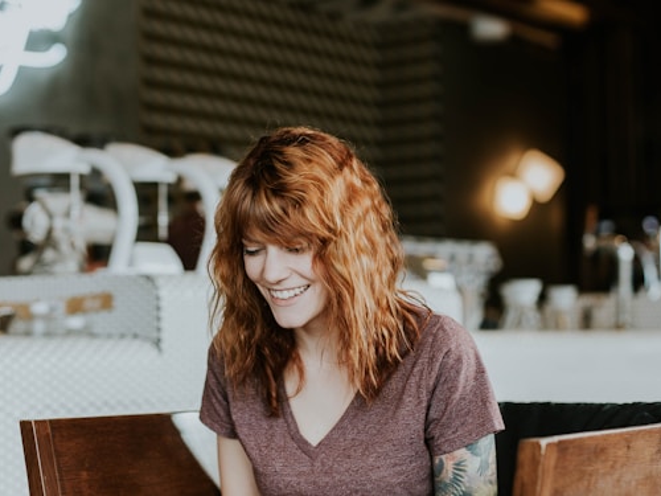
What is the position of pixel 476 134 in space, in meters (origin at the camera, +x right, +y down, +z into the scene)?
(1.14, -0.88, 9.36)

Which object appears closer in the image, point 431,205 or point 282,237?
point 282,237

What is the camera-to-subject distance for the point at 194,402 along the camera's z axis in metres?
2.25

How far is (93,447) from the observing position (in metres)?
1.61

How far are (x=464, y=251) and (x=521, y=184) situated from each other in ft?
10.9

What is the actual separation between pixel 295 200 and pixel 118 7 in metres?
4.87

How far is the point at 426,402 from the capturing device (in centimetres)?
172

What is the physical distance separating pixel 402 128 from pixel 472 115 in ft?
2.07

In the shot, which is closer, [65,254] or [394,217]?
[394,217]

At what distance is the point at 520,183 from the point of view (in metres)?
9.60

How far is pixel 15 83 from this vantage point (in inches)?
224

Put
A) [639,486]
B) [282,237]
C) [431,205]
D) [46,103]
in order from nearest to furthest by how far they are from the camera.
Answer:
[639,486] < [282,237] < [46,103] < [431,205]

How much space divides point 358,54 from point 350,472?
7410mm

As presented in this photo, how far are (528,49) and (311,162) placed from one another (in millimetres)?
8505

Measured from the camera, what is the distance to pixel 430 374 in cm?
172

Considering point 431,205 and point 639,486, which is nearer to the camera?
point 639,486

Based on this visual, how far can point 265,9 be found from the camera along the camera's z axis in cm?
811

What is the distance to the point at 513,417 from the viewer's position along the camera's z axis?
1909 mm

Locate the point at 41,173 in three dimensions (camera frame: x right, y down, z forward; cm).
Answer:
(-68, -18, 281)

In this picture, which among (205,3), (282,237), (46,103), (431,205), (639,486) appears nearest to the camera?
(639,486)

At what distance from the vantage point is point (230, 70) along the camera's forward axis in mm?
7798

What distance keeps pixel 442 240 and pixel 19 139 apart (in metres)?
6.37

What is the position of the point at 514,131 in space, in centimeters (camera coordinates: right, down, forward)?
(149, -94, 972)
